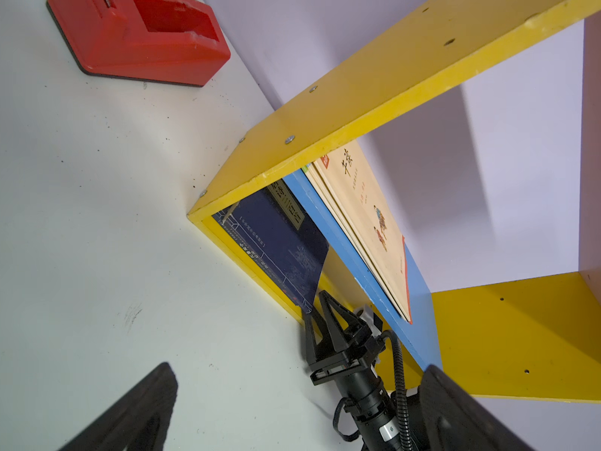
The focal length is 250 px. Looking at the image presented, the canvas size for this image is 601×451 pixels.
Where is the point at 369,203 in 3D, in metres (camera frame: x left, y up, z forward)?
(-0.090, 0.026, 0.335)

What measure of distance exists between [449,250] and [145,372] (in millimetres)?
758

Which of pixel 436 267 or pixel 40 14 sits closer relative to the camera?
pixel 40 14

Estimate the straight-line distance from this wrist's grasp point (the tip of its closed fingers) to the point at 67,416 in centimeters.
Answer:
18.8

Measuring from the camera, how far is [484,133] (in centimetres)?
50.3

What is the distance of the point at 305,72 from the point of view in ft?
1.597

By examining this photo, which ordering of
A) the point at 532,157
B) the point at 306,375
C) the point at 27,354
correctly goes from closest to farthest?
1. the point at 27,354
2. the point at 306,375
3. the point at 532,157

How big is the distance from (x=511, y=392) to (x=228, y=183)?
0.530m

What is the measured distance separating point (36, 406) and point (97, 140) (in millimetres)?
195

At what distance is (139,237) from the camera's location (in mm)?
238

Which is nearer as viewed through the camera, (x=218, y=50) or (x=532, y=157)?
(x=218, y=50)

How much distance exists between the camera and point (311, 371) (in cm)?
38.8

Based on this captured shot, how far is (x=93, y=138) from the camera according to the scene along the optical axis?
0.749 feet

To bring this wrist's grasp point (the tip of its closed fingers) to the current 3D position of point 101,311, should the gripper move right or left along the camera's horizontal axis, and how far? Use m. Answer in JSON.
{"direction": "left", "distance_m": 0.158}

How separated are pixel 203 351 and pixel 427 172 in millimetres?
555

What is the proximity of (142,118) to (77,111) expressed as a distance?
0.057 meters

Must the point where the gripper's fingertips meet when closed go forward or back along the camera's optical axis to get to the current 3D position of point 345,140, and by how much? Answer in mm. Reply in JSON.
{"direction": "forward", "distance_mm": 92}

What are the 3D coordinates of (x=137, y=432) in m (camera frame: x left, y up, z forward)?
(0.047, -0.055, 0.071)

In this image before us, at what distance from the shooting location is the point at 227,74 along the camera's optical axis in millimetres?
416

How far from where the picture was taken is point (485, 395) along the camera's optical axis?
42.4 centimetres

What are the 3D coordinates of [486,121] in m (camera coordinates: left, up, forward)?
(-0.355, 0.185, 0.487)

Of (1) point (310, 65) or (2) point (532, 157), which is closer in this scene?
(1) point (310, 65)

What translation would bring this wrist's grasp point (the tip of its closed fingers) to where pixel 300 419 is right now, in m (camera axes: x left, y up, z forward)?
(-0.001, -0.197, 0.248)

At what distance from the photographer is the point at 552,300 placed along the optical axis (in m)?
0.452

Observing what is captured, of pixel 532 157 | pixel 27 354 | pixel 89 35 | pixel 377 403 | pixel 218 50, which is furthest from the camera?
pixel 532 157

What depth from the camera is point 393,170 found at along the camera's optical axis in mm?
589

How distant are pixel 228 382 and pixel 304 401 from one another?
0.472ft
